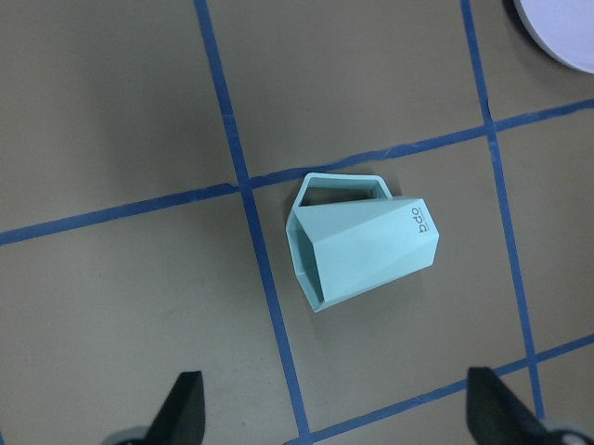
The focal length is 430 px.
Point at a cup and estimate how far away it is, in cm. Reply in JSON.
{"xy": [363, 254], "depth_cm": 31.6}
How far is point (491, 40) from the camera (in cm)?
40.9
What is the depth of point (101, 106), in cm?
34.3
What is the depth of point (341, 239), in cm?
31.1
